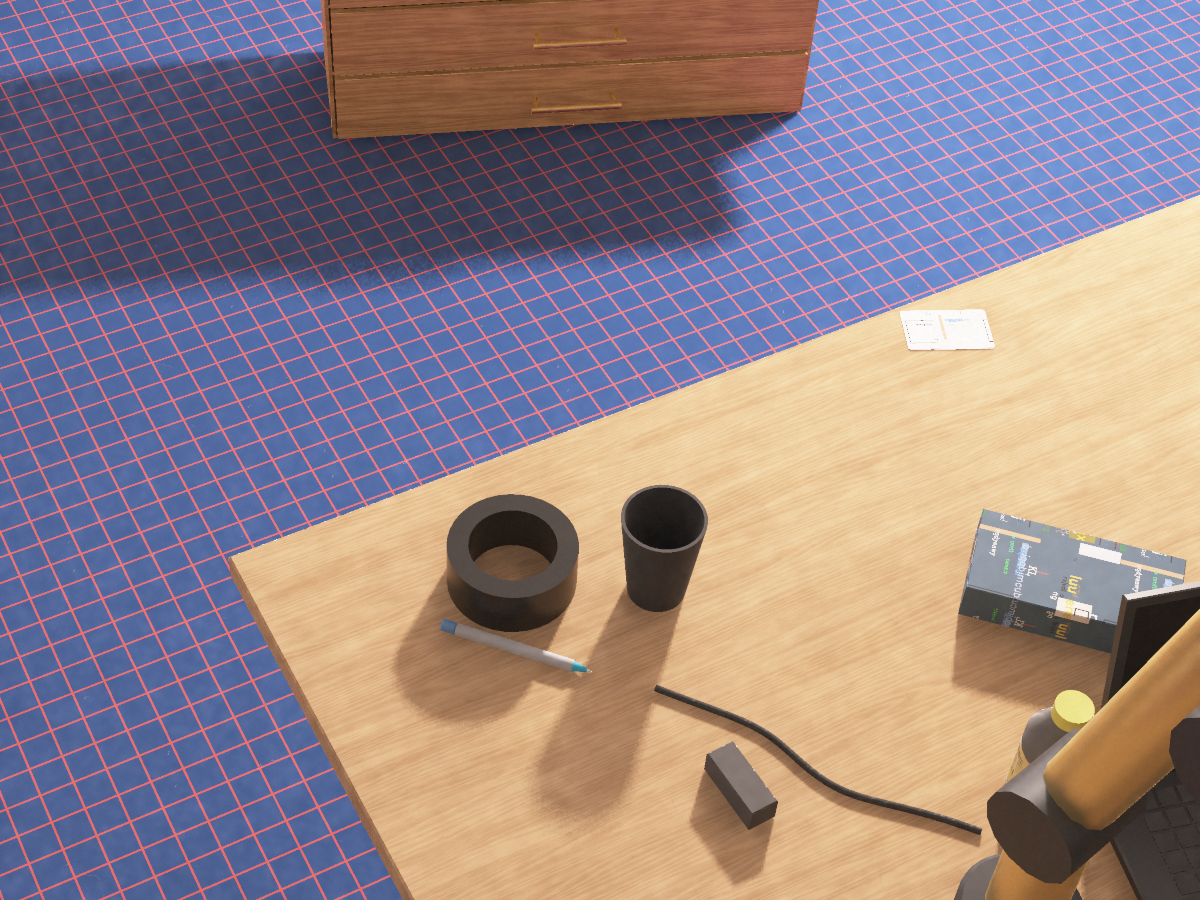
[INFO] the cup major axis length: 0.11 m
[INFO] the roll of tape_width: 0.11 m
[INFO] gripper opening for the cup: 0.06 m
[INFO] camera depth of the cup: 1.72 m
[INFO] point-to-point distance the roll of tape @ (512, 596)–the cup @ (665, 529): 0.15 m
[INFO] range to the roll of tape: 1.67 m
[INFO] range to the box @ (1057, 579): 1.72 m
